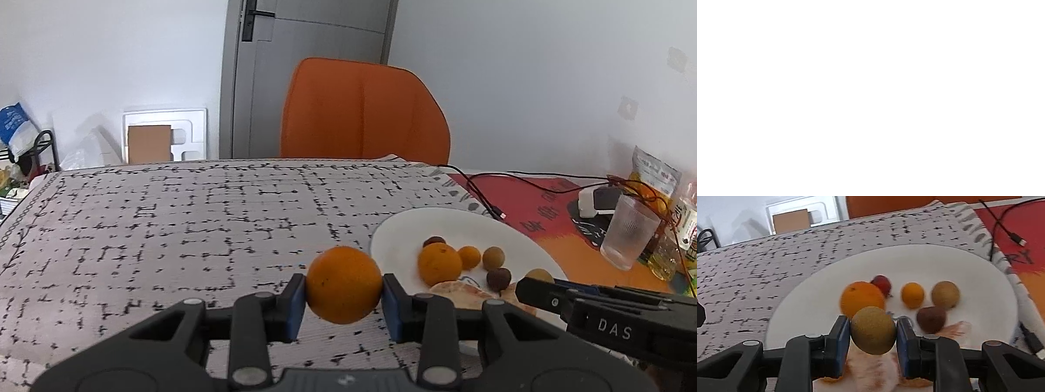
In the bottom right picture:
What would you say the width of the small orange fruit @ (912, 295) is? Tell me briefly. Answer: Around 0.9 inches, I'd say.
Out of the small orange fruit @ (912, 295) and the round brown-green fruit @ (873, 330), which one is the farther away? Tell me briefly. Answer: The small orange fruit is the farther one.
